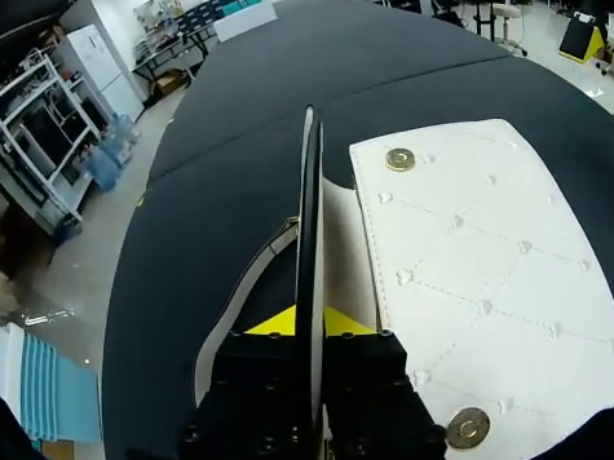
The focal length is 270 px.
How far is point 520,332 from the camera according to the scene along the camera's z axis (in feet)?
0.403

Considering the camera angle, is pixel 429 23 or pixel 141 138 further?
pixel 141 138

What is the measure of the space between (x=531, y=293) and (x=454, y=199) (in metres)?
0.091

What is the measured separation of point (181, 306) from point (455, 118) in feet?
1.146

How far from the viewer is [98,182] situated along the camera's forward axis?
237.7 cm

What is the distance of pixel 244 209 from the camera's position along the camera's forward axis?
0.277 m

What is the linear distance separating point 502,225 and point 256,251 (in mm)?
204

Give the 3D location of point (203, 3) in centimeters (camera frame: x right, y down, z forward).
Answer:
(-182.3, -387.3, 325.6)

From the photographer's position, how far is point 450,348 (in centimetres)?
12.6

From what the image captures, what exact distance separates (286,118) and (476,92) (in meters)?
0.268

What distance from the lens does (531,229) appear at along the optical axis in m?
0.158

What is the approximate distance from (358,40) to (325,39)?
0.370 ft

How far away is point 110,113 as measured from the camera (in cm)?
305.9

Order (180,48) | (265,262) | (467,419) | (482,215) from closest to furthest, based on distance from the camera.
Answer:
(467,419)
(482,215)
(265,262)
(180,48)

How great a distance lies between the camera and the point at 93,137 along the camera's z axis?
2.727m

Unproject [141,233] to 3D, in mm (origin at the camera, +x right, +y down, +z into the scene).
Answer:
(-222, 8, 321)

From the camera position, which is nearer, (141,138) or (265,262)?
(265,262)

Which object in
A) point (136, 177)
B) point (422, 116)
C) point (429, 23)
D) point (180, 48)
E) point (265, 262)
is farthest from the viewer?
point (180, 48)

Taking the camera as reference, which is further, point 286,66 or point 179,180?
point 286,66

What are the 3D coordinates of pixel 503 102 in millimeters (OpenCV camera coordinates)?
(247, -155, 250)

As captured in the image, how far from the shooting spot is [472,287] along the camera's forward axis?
0.463ft

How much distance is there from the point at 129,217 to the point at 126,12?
174.34 inches

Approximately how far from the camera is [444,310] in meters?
0.140
